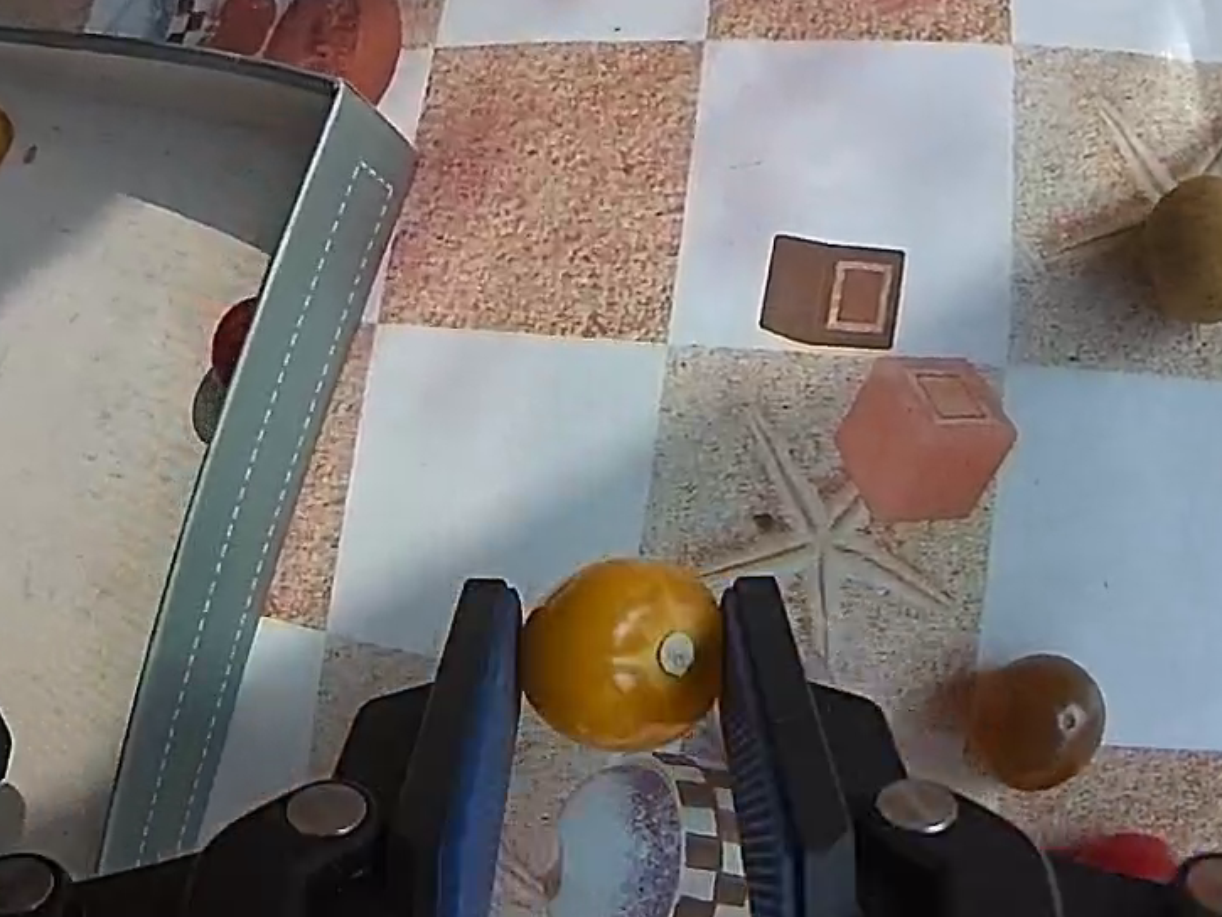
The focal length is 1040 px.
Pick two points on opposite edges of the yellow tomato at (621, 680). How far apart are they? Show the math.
Actual size ≈ 2.3 cm
Edge pixels: (621, 558), (621, 752)
Size in the image = 752 - 558 = 194 px
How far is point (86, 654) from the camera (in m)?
0.22
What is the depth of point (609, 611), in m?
0.11
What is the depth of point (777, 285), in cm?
19.6
